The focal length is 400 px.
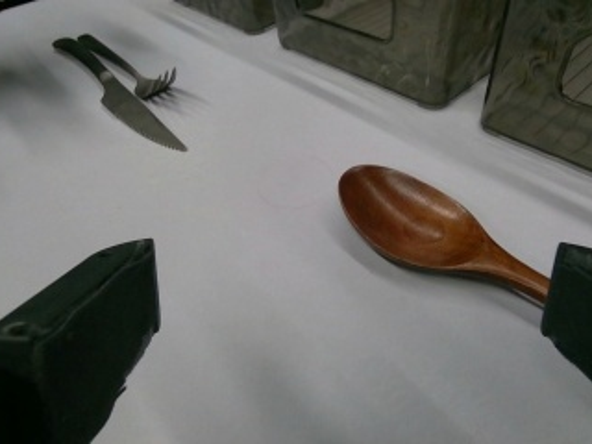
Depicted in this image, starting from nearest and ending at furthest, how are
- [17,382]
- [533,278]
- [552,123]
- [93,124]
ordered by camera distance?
1. [17,382]
2. [533,278]
3. [552,123]
4. [93,124]

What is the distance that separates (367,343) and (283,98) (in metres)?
0.172

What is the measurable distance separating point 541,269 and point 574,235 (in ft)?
0.075

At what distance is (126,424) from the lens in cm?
13.6

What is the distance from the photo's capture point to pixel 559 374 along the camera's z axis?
0.408 feet

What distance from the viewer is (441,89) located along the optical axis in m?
0.221

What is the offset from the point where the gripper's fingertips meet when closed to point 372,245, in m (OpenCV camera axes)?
(0.019, 0.003, 0.051)

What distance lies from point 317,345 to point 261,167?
106mm

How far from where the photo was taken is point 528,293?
0.141 metres

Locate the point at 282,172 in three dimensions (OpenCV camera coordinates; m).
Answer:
(-0.007, -0.026, 0.211)

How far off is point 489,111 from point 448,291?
0.352 feet

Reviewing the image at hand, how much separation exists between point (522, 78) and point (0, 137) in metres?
0.320

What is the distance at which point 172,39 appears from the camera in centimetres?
34.7

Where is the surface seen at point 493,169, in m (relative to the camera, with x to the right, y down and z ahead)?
(0.096, -0.026, 0.192)

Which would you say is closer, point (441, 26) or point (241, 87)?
point (441, 26)

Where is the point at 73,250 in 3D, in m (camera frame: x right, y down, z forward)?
(-0.107, 0.014, 0.196)

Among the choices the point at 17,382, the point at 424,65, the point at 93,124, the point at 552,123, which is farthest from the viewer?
the point at 93,124

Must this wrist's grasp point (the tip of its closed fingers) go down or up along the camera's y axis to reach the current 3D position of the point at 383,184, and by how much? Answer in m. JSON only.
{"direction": "up", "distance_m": 0.023}

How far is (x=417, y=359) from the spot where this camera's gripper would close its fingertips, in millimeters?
55

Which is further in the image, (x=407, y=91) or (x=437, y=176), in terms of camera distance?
(x=407, y=91)

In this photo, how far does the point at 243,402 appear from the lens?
135 millimetres

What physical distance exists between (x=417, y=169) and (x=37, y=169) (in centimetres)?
22.1

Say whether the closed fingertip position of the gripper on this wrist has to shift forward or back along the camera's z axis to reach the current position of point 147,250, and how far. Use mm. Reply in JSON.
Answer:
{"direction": "back", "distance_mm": 34}

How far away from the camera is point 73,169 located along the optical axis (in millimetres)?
241

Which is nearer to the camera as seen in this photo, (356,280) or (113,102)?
(356,280)

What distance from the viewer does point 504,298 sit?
14.6 cm

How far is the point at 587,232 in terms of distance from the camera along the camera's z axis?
0.160 metres
